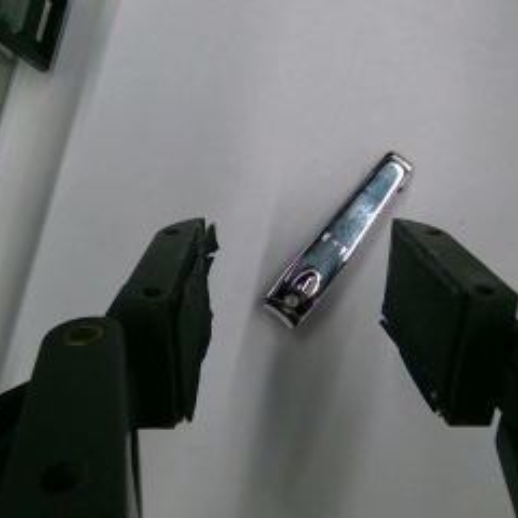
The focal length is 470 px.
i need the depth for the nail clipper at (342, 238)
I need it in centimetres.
12.8 cm.
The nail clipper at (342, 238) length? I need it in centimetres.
5.7 cm.
